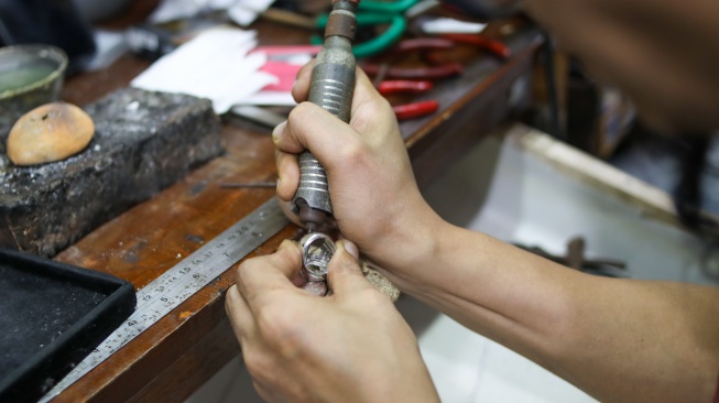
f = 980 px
The range from the camera to the pliers near (415,71) is 81cm.
Measured along its longest side, the silver ring is about 3cm.
The breadth of the silver ring is about 2cm.
The white paper near (210,68) is at a depth of 80cm.
Of the red-handled pliers near (480,43) and the silver ring, the lower depth value goes to the silver ring.
